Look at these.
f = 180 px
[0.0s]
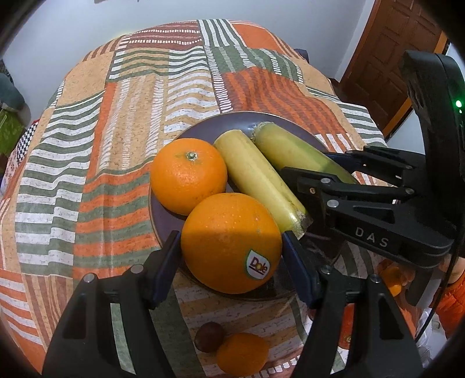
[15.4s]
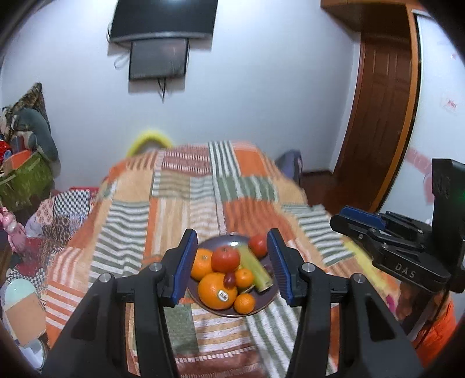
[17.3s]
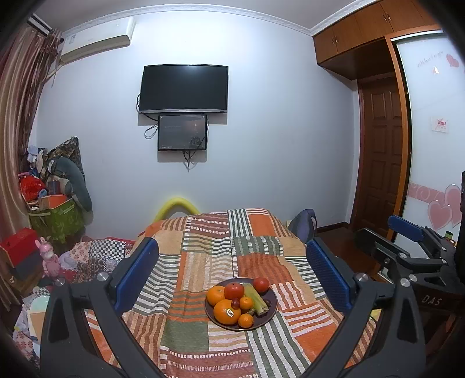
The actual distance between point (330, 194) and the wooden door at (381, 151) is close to 828 mm.
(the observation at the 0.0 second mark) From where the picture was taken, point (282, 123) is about 194 mm away.
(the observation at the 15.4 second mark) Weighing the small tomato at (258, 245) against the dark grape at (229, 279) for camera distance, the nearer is the dark grape.
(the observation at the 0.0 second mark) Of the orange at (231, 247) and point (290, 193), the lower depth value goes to the orange at (231, 247).
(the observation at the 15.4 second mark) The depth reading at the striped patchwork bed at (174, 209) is 460 mm.
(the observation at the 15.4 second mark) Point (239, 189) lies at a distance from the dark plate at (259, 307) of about 365 mm.
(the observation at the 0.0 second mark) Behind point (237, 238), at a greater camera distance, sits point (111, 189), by 67 mm.
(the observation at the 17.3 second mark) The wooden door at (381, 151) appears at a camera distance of 1483 mm.
